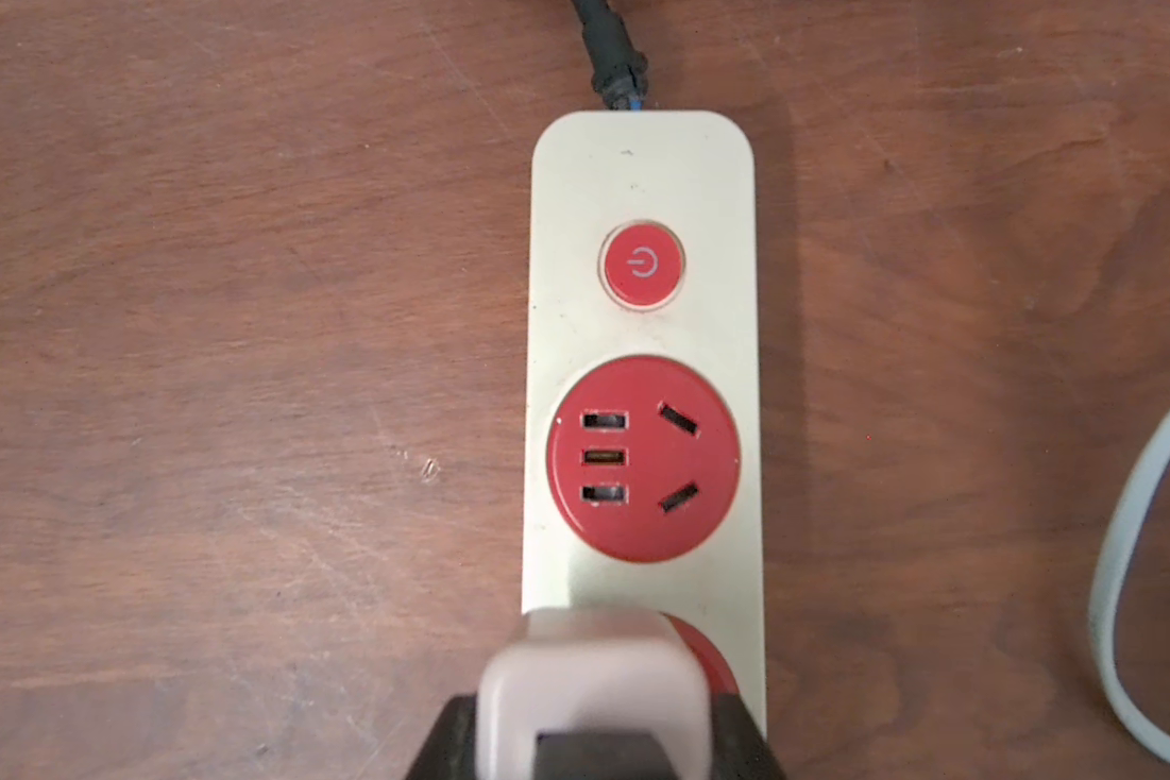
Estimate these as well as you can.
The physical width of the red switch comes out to 1.6cm.
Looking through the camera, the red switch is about 14.5cm away.
